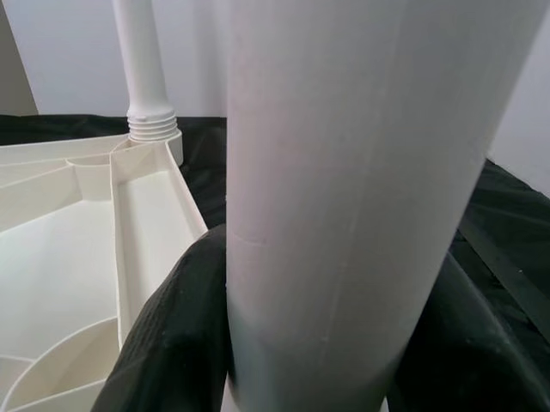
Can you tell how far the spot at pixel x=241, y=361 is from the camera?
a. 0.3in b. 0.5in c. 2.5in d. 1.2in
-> c
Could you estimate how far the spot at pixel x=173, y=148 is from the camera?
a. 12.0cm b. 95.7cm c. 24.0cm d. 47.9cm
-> d
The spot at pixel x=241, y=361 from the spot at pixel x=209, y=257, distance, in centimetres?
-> 2.0cm.
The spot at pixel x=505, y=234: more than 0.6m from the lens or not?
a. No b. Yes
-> a
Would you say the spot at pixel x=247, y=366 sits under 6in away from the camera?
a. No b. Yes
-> b
